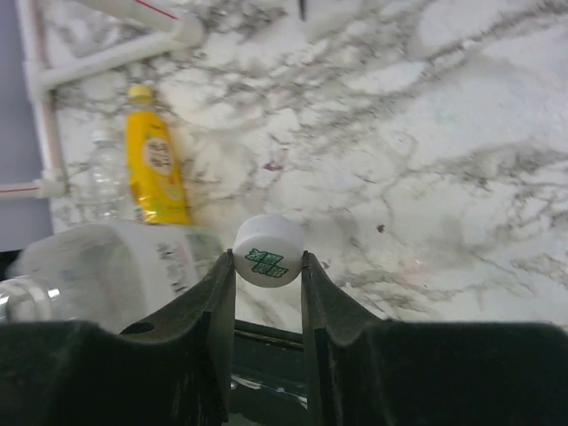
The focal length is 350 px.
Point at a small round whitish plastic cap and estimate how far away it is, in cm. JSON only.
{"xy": [266, 244], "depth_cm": 13.8}
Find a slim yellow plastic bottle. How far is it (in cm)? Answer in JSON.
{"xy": [155, 169], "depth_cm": 44.5}
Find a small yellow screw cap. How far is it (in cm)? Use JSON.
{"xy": [138, 91], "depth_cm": 47.4}
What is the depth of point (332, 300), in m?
0.092
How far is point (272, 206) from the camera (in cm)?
43.0
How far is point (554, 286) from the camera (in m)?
0.301
